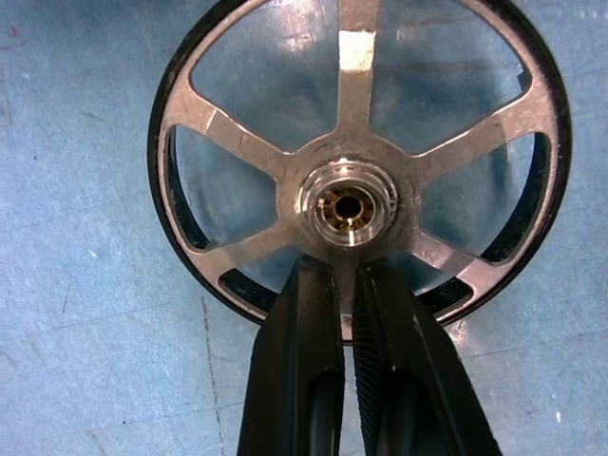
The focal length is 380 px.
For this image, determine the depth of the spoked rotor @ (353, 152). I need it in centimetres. 8.1cm
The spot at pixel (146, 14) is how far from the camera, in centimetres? 9.6cm
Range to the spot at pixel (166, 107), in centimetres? 7.9cm
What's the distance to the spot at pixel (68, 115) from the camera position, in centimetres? 10.4cm
